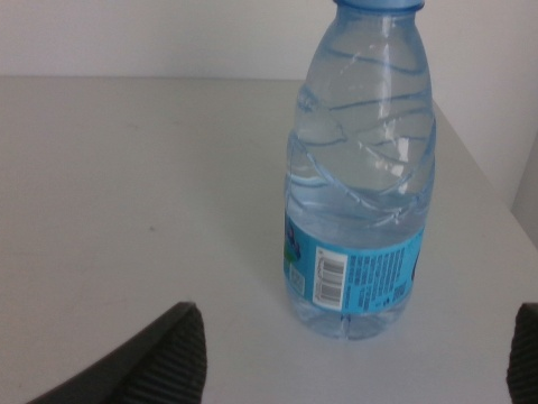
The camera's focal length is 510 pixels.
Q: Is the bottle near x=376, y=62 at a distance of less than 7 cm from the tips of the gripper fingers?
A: no
